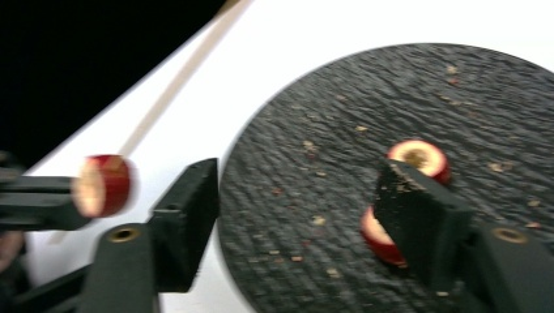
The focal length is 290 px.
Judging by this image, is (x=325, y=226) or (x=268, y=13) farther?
(x=268, y=13)

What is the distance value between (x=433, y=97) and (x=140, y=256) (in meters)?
0.187

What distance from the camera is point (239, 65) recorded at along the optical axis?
13.69 inches

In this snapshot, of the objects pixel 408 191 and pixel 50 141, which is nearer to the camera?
pixel 408 191

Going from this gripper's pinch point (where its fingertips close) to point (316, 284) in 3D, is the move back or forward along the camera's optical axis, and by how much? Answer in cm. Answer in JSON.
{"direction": "forward", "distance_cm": 3.2}

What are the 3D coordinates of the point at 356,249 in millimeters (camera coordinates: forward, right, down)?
(150, 42, 50)

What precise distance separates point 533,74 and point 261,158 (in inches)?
6.61

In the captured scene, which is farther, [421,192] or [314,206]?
[314,206]

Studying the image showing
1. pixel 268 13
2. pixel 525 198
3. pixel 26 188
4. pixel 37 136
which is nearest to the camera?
pixel 525 198

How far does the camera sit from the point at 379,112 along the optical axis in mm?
196

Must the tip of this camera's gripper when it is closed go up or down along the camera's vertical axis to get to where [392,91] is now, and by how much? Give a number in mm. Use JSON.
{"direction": "up", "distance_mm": 52}

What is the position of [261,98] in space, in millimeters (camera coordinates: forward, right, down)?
(288, -15, -59)

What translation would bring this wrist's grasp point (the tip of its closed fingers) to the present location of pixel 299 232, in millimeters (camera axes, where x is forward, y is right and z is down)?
(56, 5, 39)

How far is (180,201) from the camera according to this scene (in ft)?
0.246

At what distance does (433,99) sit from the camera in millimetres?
181

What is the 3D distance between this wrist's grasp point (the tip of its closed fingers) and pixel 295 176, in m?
0.084

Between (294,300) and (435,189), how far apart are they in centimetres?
9.8

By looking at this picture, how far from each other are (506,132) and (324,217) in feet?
0.349

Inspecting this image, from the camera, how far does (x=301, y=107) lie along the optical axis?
22.6 centimetres

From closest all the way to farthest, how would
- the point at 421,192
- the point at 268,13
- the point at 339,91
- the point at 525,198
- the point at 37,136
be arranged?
the point at 421,192, the point at 525,198, the point at 339,91, the point at 268,13, the point at 37,136

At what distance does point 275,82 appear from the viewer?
294 mm

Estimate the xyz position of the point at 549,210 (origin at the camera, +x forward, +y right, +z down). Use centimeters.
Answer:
(12.1, 11.7, 2.3)

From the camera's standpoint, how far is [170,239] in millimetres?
73

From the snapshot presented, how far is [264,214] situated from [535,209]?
0.448 feet

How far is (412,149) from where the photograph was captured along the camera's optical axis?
150 millimetres

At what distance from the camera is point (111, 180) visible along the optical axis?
0.125 m
